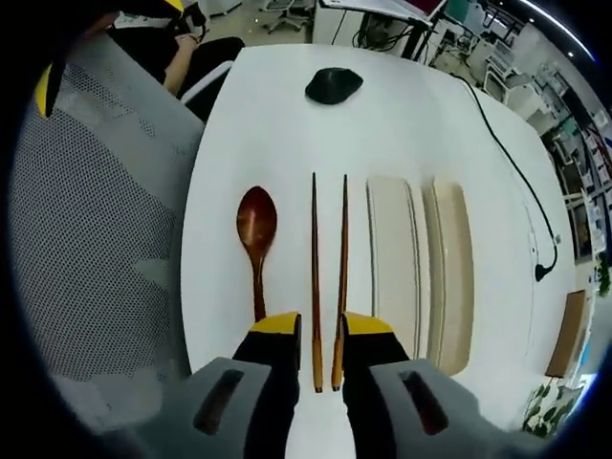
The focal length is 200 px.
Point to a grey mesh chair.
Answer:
[96, 239]

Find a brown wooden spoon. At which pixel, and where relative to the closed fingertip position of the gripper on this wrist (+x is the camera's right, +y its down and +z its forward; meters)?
(256,228), offset (-0.067, -0.050, 0.053)

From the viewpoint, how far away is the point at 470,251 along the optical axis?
18.6 cm

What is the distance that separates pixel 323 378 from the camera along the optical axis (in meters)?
0.157

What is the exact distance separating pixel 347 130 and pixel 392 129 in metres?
0.070

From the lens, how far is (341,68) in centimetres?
24.7

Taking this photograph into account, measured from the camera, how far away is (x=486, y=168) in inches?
10.27

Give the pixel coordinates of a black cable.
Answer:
(519, 172)

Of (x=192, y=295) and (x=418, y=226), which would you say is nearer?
(x=192, y=295)

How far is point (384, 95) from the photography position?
277 millimetres

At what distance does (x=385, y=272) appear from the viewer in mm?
193

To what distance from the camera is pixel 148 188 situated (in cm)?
16.6

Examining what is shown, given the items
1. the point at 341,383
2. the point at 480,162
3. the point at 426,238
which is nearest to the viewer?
the point at 341,383

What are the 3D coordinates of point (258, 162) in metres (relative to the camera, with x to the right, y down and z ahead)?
(-0.067, -0.069, 0.217)

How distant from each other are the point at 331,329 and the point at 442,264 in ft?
0.449

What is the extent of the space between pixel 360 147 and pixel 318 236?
125mm

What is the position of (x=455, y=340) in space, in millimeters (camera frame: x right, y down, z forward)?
(156, 135, 159)

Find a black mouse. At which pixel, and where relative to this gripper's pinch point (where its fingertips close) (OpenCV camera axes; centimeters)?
(333,86), offset (1.1, -24.5, 10.8)

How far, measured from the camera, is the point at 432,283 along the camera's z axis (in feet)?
0.632

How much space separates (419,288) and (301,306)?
12.6 cm
